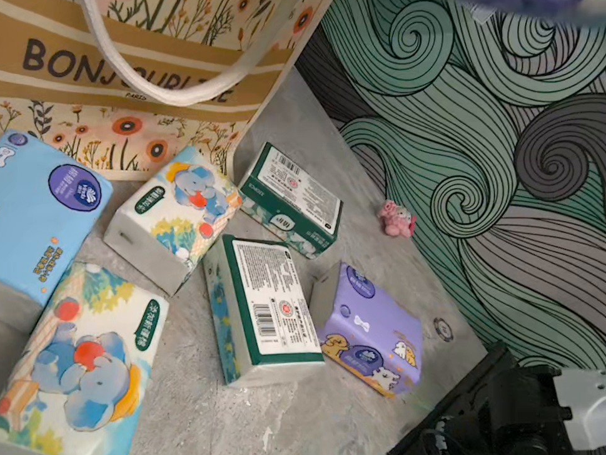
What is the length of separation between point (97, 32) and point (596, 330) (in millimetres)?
816

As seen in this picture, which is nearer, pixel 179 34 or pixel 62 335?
pixel 62 335

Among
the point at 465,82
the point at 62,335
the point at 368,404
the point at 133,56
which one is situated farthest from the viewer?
the point at 465,82

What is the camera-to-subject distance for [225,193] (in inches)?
18.48

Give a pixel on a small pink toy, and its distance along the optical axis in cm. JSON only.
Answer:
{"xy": [396, 218], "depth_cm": 76.1}

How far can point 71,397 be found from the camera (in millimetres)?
256

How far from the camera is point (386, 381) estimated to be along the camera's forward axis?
508 millimetres

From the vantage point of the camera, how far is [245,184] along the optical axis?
534 mm

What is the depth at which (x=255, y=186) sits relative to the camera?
1.750ft

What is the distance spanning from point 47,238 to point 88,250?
3.07 inches

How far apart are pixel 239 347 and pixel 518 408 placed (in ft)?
0.974

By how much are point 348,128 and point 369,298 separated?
1.699ft

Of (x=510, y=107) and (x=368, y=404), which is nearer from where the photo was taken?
(x=368, y=404)

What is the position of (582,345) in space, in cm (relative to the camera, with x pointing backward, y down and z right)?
(-75.1, 18.8, 45.7)

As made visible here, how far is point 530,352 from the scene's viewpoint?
796mm

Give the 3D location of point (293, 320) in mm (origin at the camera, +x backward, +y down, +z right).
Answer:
(-420, 89, -12)

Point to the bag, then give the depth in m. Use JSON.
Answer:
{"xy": [45, 11], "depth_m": 0.293}

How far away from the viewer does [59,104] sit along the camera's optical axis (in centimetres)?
35.4

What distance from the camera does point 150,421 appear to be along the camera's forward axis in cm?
33.5
